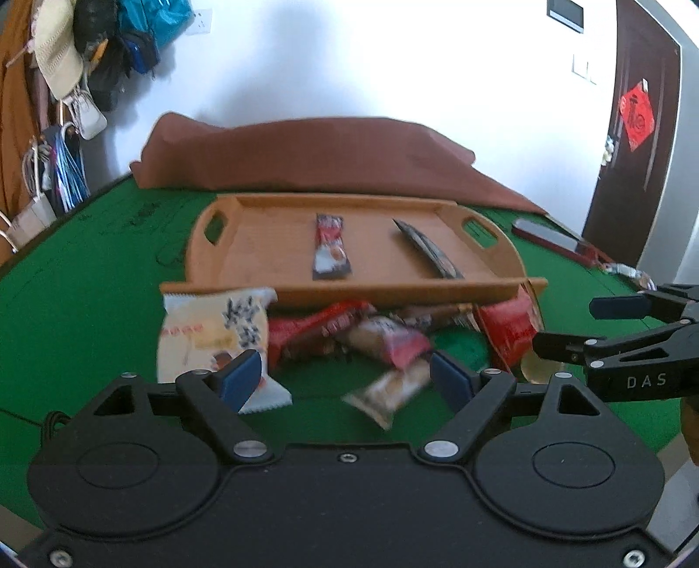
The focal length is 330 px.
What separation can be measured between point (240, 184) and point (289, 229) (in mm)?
220

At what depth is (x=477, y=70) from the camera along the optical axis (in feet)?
2.965

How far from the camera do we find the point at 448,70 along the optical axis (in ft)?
2.960

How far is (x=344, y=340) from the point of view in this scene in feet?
0.771

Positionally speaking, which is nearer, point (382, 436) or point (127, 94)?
point (382, 436)

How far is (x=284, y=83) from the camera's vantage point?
35.01 inches

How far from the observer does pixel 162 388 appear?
0.280 ft

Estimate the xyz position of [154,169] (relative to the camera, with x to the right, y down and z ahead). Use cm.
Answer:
(-37.6, -20.7, 53.2)

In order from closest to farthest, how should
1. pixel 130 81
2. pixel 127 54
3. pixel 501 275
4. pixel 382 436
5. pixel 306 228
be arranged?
pixel 382 436 < pixel 501 275 < pixel 306 228 < pixel 127 54 < pixel 130 81

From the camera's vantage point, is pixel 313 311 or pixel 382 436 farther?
pixel 313 311

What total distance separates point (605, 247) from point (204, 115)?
6.363 feet

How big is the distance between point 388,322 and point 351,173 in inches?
16.19

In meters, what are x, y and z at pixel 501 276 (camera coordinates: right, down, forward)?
(0.172, 0.001, 0.337)

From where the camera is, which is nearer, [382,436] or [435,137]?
[382,436]

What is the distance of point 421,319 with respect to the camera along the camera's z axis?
0.232 meters

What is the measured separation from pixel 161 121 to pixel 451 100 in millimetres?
903

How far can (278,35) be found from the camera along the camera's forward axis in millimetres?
799

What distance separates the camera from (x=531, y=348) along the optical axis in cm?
22.0

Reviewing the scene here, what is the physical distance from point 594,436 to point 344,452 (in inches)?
2.26

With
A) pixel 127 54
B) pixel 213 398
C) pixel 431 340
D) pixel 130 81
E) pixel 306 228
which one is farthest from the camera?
pixel 130 81

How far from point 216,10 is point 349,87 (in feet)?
1.740

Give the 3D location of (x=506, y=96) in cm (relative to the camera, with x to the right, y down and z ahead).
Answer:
(58.1, -65.5, 95.7)

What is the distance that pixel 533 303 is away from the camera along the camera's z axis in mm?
246
